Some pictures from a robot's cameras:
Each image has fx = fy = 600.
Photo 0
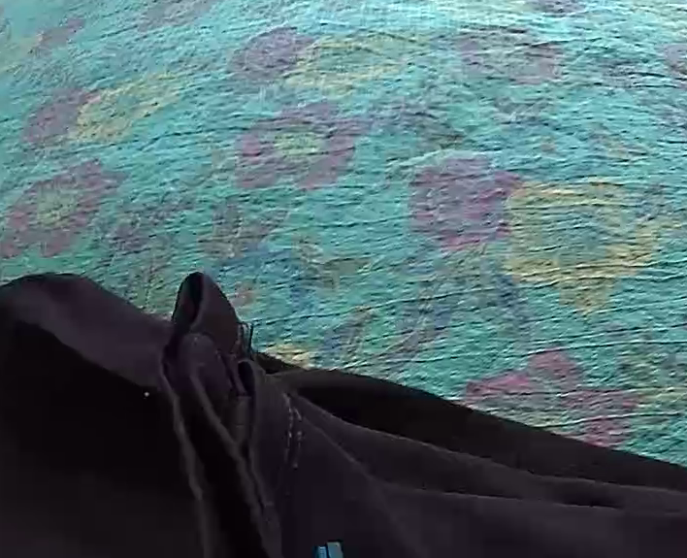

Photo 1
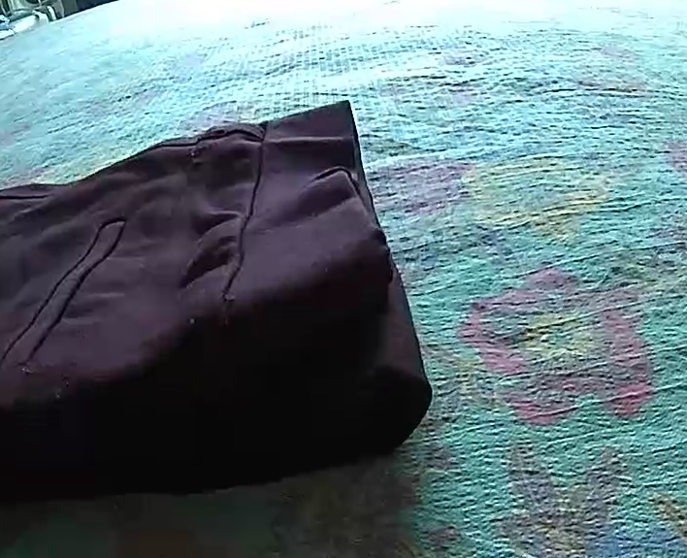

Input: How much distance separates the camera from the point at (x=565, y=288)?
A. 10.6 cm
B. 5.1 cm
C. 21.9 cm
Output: C
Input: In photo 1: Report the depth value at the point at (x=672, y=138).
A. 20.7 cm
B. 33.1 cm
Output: B
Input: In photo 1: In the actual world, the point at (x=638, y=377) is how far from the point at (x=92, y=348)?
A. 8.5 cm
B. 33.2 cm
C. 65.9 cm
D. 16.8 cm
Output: D
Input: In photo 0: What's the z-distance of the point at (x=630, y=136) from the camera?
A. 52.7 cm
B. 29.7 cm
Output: B
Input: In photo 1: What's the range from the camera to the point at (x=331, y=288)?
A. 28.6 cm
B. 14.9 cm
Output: B
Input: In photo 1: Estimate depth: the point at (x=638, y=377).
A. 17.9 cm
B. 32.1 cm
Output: A
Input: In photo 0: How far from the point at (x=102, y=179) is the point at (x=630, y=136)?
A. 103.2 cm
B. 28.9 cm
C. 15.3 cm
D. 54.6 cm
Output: B
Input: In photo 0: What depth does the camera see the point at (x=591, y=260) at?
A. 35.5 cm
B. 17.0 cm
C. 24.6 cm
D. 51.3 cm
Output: C
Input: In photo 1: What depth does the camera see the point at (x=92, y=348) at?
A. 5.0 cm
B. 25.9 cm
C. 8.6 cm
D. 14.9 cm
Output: D
